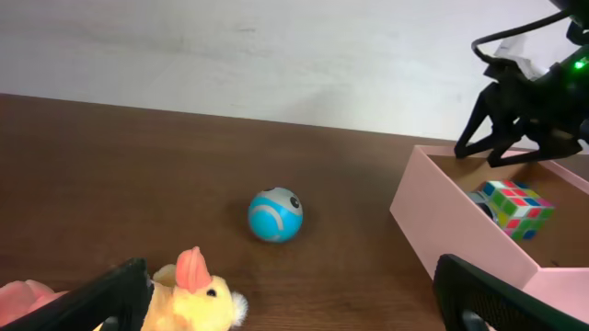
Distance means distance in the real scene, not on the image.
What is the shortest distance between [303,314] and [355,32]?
1.580ft

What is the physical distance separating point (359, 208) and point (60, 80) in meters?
0.590

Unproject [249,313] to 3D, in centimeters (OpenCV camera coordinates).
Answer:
(-4.0, 12.8, 25.7)

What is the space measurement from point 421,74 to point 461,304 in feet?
1.946

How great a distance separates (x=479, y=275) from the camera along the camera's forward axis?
0.076 metres

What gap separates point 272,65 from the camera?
56.5cm

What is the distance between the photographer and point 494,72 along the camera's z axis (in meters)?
0.341

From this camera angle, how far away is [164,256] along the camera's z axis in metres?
0.297

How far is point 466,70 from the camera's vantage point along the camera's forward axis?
59.4cm

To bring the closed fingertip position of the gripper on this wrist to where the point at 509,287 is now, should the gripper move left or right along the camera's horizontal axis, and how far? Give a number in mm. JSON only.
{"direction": "right", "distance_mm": 52}

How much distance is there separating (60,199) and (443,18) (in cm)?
65.5

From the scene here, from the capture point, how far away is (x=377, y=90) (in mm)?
603

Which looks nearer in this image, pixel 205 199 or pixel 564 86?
pixel 564 86

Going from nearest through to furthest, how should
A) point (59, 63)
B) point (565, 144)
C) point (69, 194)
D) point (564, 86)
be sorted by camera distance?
point (564, 86), point (565, 144), point (69, 194), point (59, 63)

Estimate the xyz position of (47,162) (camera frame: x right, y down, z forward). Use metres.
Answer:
(-0.335, -0.005, 0.399)

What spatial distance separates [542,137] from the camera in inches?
11.57

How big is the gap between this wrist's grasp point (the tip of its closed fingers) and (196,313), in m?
0.145

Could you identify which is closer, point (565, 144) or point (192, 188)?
point (565, 144)

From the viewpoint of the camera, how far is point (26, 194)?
0.343 meters

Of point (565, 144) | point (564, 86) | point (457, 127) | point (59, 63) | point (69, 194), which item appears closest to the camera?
point (564, 86)

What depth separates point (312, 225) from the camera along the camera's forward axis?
0.365 metres

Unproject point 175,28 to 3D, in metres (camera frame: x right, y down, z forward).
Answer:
(-0.212, -0.243, 0.522)

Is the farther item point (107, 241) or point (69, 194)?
point (69, 194)

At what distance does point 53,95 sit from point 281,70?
0.439 m

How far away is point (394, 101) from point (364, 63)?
4.13 inches

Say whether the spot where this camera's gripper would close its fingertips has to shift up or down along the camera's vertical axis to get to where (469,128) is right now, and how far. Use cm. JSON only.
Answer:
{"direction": "up", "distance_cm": 7.8}

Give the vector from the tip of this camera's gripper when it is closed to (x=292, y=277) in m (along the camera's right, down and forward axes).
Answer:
(-0.003, 0.076, 0.200)
